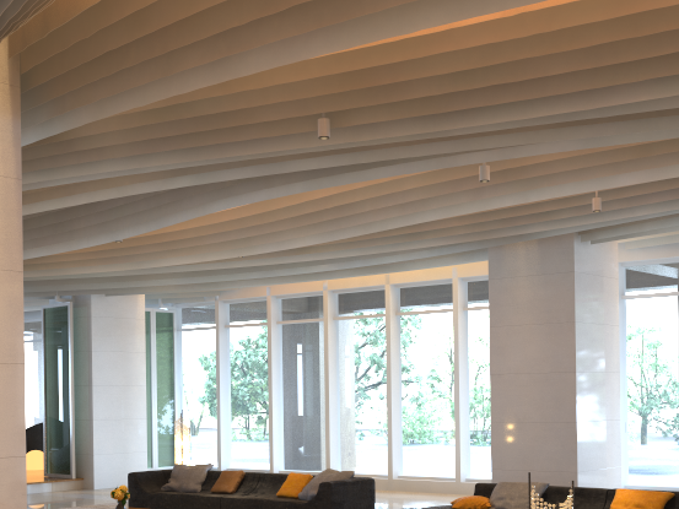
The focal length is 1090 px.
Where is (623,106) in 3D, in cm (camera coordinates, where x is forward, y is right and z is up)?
(753, 192, 99)

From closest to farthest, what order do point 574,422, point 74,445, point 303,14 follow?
point 303,14, point 574,422, point 74,445

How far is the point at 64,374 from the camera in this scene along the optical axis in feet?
64.7

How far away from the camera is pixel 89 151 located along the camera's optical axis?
9.14 m

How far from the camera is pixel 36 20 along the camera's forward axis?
719 cm

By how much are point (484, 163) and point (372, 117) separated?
6.82 ft

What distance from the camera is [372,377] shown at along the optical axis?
61.7 ft

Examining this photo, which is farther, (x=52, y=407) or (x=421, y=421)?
(x=52, y=407)

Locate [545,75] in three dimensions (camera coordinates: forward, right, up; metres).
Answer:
(7.21, 1.33, 1.14)

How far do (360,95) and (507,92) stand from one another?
1057 millimetres

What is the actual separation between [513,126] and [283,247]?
21.5 ft

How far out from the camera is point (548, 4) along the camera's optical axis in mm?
6698

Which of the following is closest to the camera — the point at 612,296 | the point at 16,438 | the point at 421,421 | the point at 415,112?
the point at 16,438

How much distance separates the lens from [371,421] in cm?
1874

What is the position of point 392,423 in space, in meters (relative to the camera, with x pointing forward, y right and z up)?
(18.19, 0.89, -2.85)

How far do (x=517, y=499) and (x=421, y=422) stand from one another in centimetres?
652

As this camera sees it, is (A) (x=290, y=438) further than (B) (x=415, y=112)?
Yes

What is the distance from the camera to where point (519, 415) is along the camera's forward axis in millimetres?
13882

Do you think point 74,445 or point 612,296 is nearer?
point 612,296

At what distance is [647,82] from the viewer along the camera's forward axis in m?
7.18

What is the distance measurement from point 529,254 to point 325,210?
291cm

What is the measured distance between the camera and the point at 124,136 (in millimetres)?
8876

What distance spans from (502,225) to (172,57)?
6934 millimetres
